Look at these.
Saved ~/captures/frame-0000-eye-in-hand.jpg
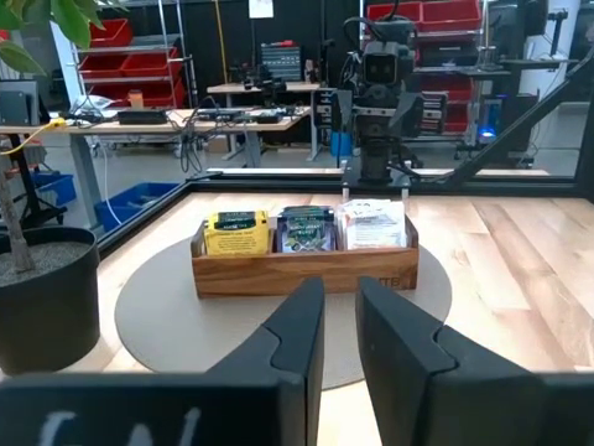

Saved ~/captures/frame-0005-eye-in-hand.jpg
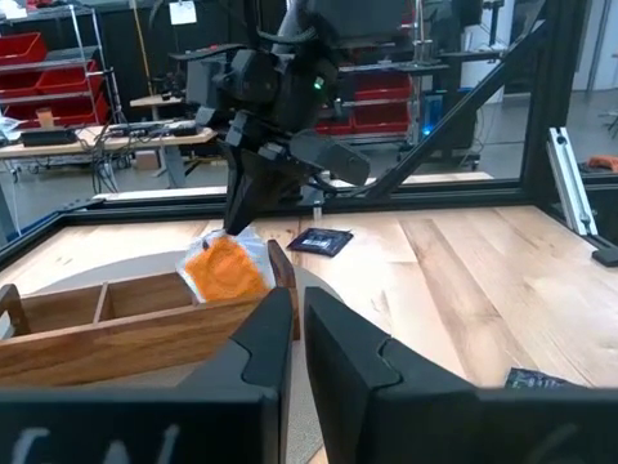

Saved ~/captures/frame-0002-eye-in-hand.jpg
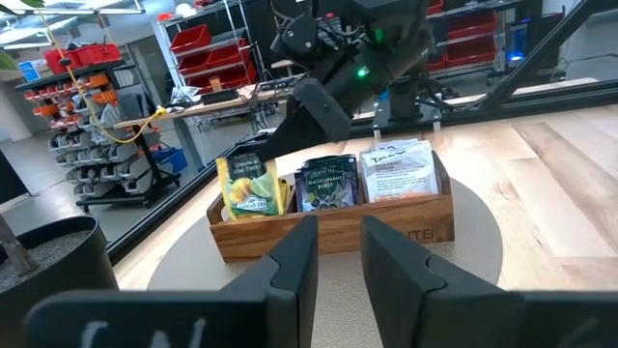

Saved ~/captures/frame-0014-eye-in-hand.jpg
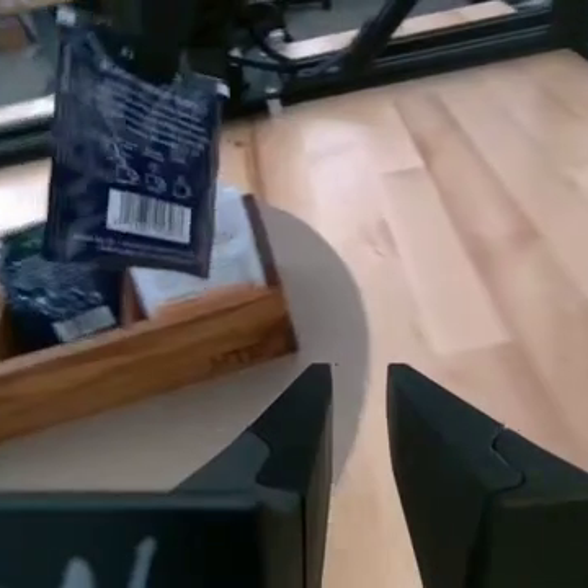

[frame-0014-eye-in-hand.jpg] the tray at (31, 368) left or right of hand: left
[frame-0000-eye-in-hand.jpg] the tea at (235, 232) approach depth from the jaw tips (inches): 11.8
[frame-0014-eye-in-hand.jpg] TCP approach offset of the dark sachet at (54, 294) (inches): 7.1
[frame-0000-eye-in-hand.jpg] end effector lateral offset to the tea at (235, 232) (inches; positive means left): +3.3
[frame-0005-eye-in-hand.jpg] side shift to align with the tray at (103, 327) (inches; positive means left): +5.1
